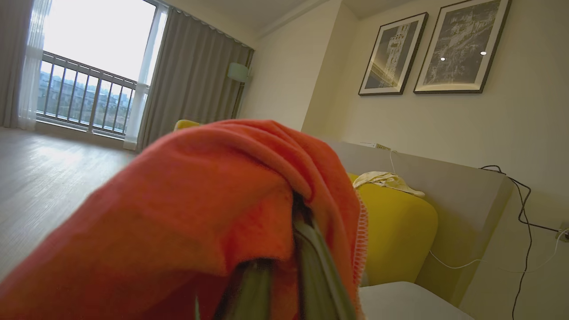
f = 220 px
- Depth of the spot at pixel (389, 78) minus depth of the yellow cushion at (395, 222)?
A. 21 ft B. 11 ft C. 3 ft D. 6 ft
- C
- At what distance from the camera does the spot at pixel (501, 304) appear?
A. 3 ft B. 6 ft
- A
- Estimate the distance between the camera and the spot at pixel (127, 49).
A. 6 ft B. 9 ft C. 16 ft
- B
- What depth does the camera see the spot at pixel (45, 71) at?
A. 17 ft B. 8 ft
- B
